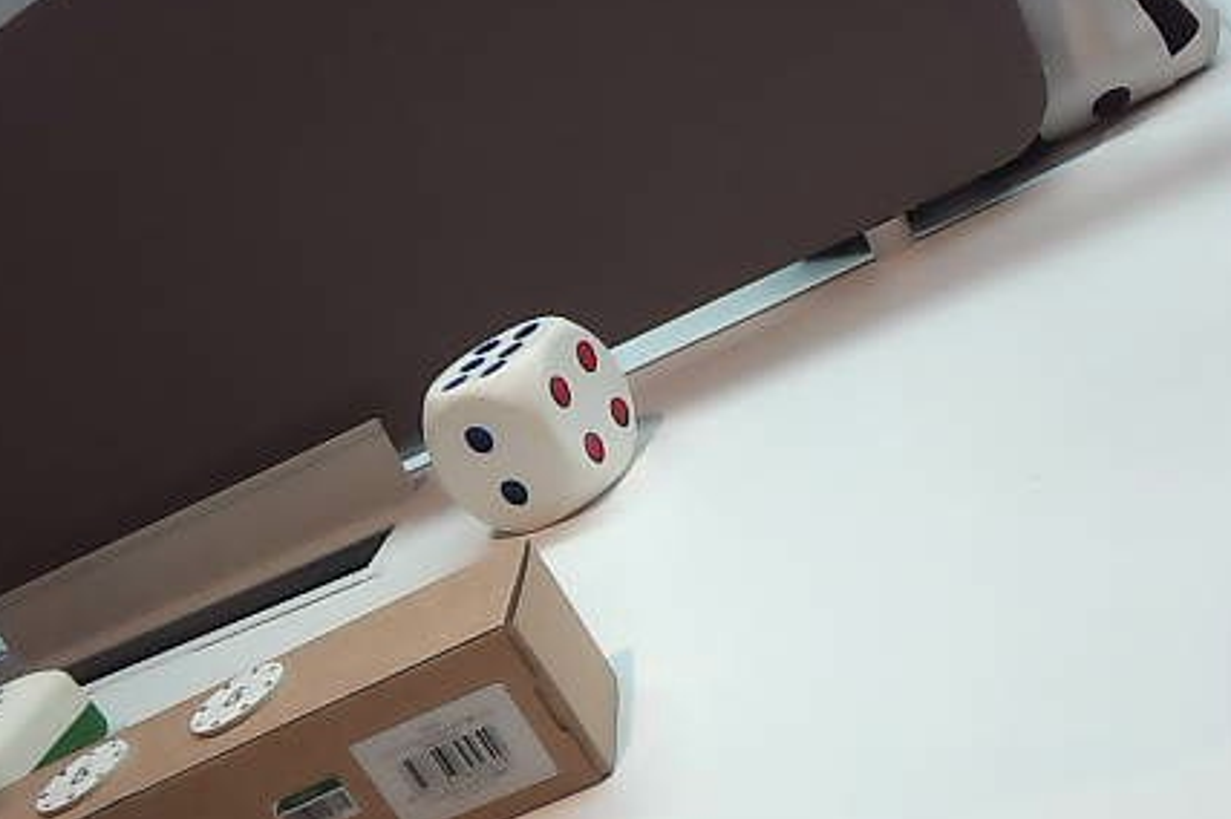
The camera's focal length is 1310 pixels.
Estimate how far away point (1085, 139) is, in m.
0.73
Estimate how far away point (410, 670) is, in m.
0.42
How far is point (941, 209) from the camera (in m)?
0.76
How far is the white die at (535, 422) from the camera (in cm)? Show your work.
Physical span ~ 11.0 cm
Edges: (442, 485), (620, 367)
Span in the image = sqrt((620 - 442)**2 + (485 - 367)**2) = 214 px
Distance = focal length * physical span / span in the image = 1310 * 11.0 / 214 = 67.3 cm
